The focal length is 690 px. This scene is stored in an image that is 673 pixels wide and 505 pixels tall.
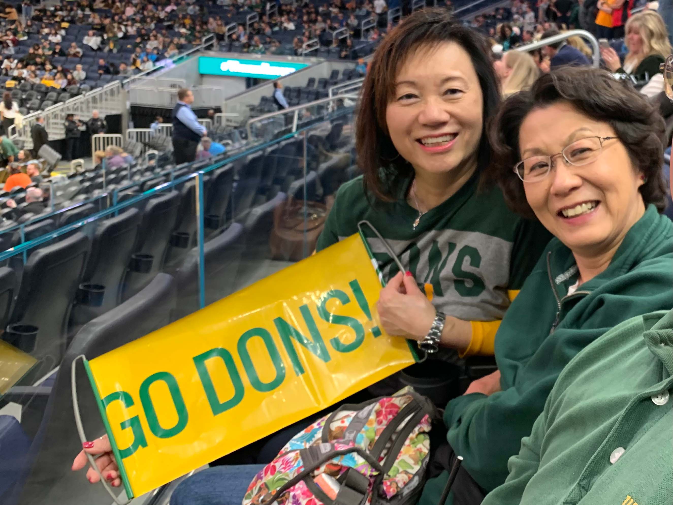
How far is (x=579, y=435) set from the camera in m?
0.80

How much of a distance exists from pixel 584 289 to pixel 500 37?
7.46 m

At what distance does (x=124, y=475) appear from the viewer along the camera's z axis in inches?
57.4

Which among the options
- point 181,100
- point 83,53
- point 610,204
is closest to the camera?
point 610,204

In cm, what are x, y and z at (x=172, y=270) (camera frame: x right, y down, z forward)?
(-64, 7, 270)

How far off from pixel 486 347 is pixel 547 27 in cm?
1109

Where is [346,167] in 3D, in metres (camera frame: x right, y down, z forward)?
(0.06, -0.56, 4.57)

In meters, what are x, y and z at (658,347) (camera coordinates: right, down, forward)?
(0.32, 0.09, 0.69)

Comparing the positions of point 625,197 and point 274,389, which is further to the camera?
point 274,389

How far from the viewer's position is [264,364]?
159 cm

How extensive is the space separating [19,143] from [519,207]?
12.8 meters

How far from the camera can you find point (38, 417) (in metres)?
1.86

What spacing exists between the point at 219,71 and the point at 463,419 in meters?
19.5

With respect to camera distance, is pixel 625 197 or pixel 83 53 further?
pixel 83 53

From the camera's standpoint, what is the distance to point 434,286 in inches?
60.8

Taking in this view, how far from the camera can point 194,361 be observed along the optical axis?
1567 mm

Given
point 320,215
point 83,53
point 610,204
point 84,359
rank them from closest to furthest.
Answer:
point 610,204, point 84,359, point 320,215, point 83,53

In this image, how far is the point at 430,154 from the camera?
1.48 meters

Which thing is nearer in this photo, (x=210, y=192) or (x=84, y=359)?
(x=84, y=359)

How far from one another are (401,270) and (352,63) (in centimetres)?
1636

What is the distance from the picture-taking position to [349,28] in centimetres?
1920

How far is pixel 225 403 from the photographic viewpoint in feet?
5.14

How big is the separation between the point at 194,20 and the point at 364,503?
2205cm
